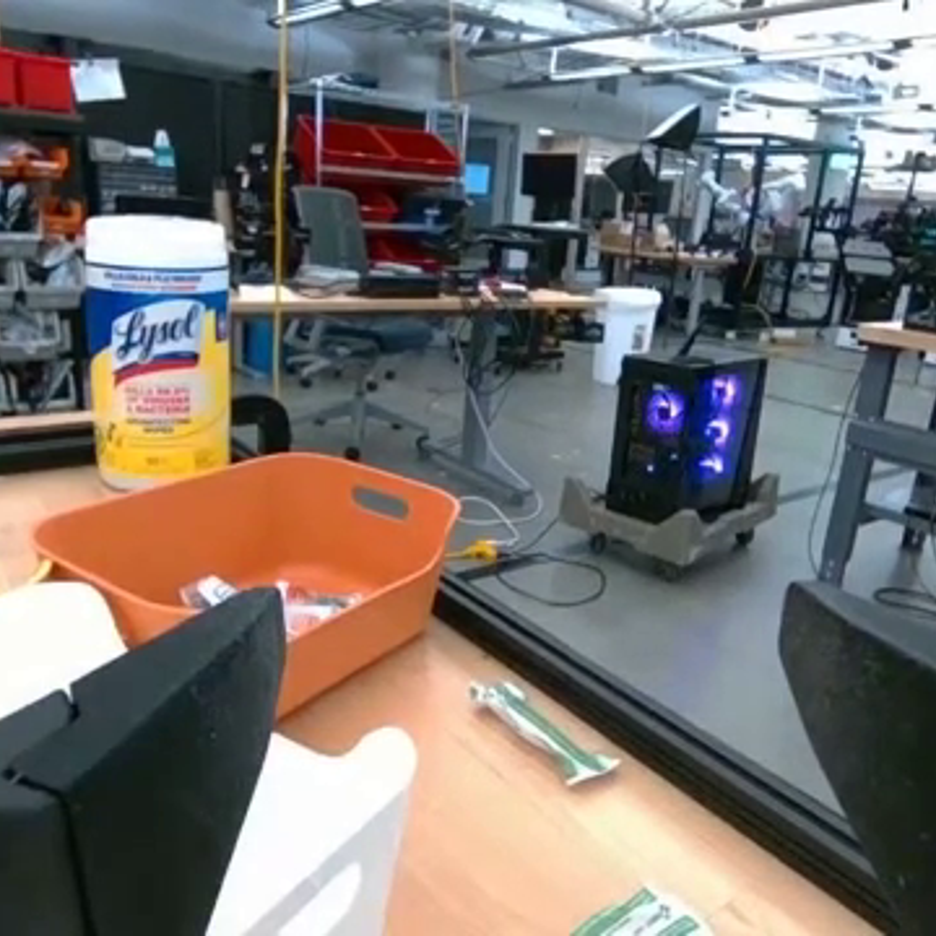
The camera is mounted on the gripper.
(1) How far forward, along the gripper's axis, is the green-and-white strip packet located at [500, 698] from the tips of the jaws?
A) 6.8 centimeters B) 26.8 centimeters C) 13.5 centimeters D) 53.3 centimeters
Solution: B
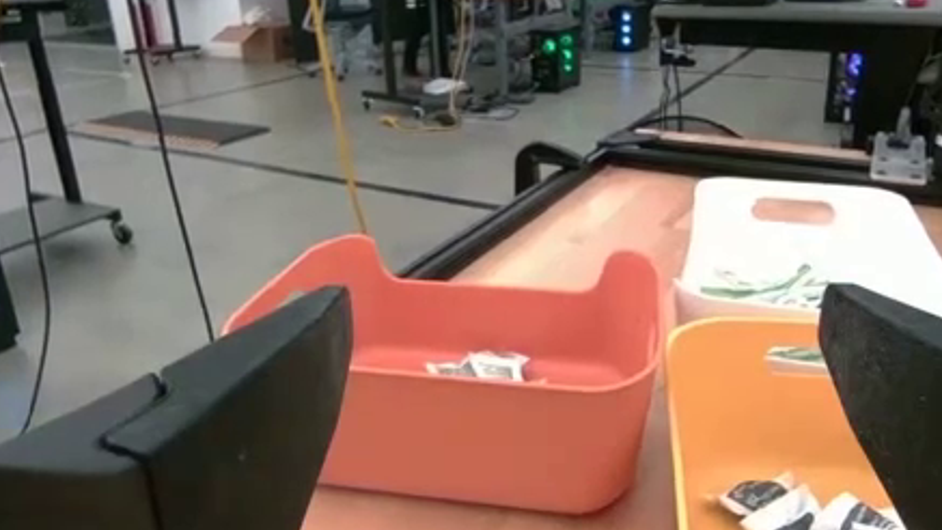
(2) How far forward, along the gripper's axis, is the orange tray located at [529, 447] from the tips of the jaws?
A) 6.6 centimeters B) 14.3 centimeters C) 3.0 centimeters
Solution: B
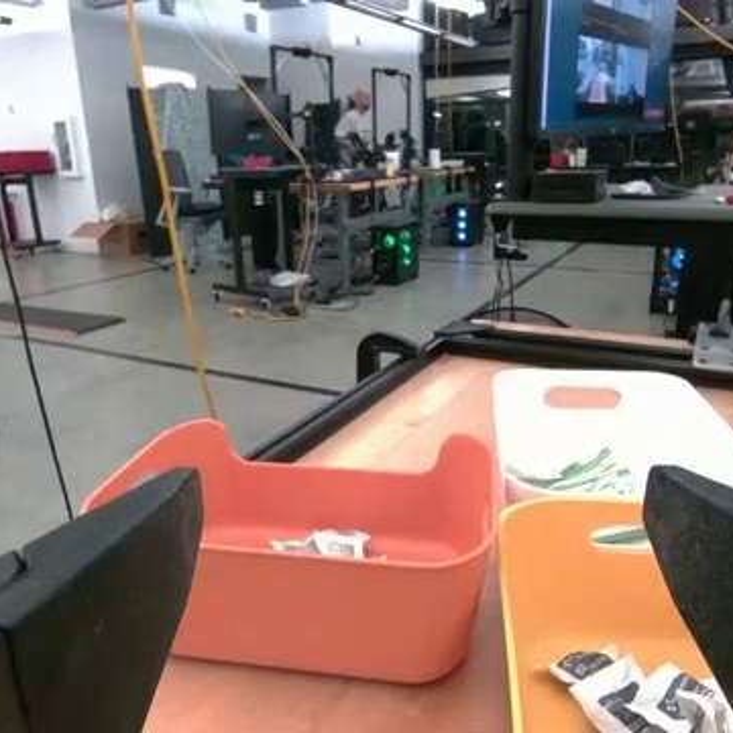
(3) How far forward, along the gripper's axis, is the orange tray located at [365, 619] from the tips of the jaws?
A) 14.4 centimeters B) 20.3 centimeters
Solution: A
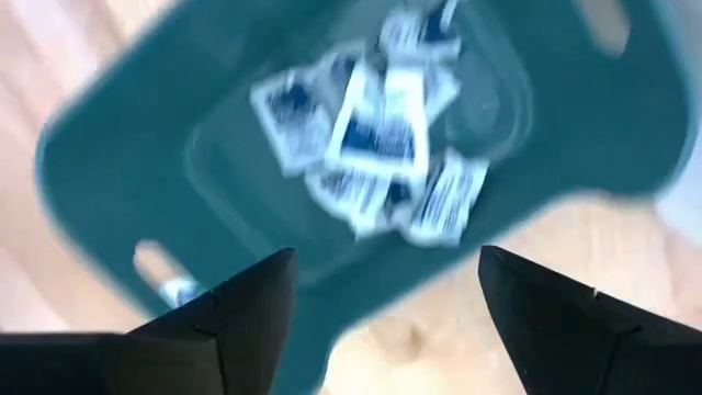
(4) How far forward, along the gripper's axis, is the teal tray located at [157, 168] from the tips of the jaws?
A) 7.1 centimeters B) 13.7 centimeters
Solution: A
